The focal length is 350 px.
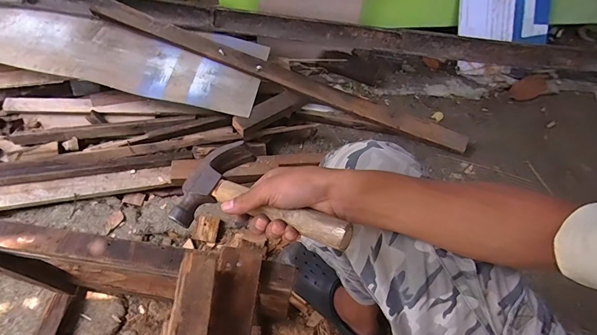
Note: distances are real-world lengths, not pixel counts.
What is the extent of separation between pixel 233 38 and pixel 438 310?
3.043 ft

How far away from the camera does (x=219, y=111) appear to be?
932 millimetres

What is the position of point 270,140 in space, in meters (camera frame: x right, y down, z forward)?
(-0.086, -0.082, 1.043)

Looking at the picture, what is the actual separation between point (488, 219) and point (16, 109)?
4.167 feet

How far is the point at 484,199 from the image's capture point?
1.148 ft

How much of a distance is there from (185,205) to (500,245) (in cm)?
34.2

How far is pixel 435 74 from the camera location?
122.9cm

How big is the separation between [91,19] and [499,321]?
1176 mm

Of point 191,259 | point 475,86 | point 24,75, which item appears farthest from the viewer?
point 475,86

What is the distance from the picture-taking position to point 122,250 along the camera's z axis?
20.15 inches

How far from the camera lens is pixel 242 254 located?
1.645ft

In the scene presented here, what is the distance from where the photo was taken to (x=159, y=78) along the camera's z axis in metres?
0.96

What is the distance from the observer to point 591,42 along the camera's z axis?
1.39 metres

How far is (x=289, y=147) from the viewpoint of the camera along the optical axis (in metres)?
1.03

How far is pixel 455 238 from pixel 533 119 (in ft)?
3.37

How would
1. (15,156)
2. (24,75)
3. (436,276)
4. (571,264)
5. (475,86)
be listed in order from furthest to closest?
(475,86), (24,75), (15,156), (436,276), (571,264)

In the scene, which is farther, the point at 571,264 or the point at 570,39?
the point at 570,39

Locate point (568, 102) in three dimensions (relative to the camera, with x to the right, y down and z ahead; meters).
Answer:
(0.896, -0.216, 1.218)

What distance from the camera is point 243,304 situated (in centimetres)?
46.6

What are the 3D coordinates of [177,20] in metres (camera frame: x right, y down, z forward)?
(-0.360, -0.434, 1.018)

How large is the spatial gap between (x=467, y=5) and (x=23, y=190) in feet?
4.86

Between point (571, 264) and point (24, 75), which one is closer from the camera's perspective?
point (571, 264)

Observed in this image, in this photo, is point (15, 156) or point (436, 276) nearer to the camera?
point (436, 276)
